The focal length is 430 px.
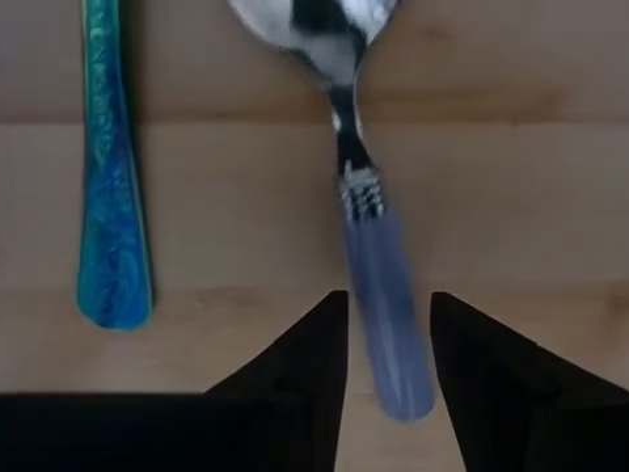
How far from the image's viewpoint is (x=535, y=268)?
112 mm

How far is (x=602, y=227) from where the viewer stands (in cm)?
10.4

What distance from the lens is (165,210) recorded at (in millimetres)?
110

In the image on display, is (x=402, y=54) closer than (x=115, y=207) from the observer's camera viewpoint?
Yes

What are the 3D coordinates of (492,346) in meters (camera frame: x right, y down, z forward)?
(0.031, 0.019, 0.071)

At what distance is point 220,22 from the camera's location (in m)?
0.085

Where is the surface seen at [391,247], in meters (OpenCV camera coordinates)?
(0.020, 0.003, 0.107)

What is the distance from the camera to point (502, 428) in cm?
6.4

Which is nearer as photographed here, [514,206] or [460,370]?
[460,370]

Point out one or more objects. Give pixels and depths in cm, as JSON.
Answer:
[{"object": "lavender-handled silver spoon", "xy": [359, 171], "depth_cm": 9.8}, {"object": "bench", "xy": [615, 184], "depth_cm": 9.7}]

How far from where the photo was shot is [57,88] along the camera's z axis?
0.312ft

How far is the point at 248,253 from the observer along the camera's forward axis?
0.115 metres

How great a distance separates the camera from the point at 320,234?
0.110m

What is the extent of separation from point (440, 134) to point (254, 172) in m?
0.044

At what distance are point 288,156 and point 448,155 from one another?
0.037 m

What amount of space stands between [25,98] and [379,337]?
102 mm

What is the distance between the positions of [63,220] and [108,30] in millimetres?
51
